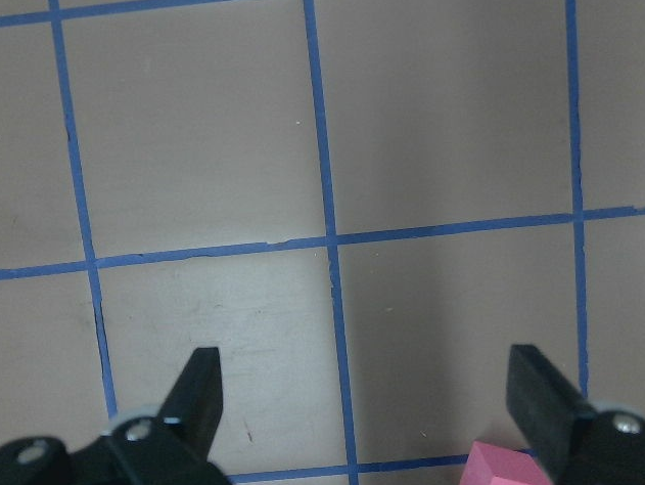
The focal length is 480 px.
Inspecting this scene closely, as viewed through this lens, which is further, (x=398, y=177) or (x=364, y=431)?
(x=364, y=431)

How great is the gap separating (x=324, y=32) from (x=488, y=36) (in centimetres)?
15.2

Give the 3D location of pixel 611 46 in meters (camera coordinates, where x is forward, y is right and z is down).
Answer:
(0.438, 0.269, -0.182)

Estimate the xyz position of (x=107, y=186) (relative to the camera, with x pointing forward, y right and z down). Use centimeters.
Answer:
(46.4, -20.7, -5.4)

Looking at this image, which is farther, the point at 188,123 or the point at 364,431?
the point at 364,431

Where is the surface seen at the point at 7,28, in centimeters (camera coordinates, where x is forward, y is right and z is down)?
(44.8, -29.5, -20.1)

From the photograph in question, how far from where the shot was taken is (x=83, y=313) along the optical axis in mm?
480

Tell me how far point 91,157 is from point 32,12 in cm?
14.2

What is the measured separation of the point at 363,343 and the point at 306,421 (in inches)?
3.94

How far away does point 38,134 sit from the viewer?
1.508ft

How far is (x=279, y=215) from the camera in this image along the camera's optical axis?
1.522 feet

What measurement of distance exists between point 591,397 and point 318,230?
1.060ft

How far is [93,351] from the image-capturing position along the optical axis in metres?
0.48

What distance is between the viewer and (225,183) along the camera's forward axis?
1.514ft

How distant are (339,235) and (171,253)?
16.6 centimetres

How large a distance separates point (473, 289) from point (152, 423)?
0.41 meters

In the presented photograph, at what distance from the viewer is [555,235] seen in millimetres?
460

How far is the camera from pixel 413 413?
48.5 cm

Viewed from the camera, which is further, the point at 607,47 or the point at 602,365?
the point at 602,365

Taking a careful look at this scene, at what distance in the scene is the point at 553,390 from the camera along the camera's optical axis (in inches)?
4.51

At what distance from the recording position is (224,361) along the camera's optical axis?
0.48m
